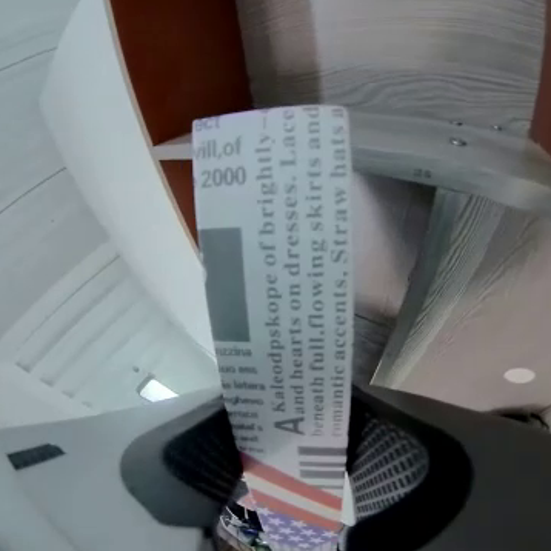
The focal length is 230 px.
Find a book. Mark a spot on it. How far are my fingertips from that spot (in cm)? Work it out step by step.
Where the fingertips would meet: pixel (282, 380), depth ≈ 10.7 cm
Book: pixel (271, 273), depth ≈ 6.2 cm
Ahead = object depth - fingertip depth = 6.2 - 10.7 = -4.5 cm
Right of the fingertips ≈ 0.0 cm
Down from the fingertips ≈ -5.3 cm
Distance = √(ahead² + right² + down²) = √((-4.5)² + 0.0² + (-5.3)²) = 7.0 cm
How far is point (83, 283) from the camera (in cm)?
135.4
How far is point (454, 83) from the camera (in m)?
0.130
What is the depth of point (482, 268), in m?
0.212
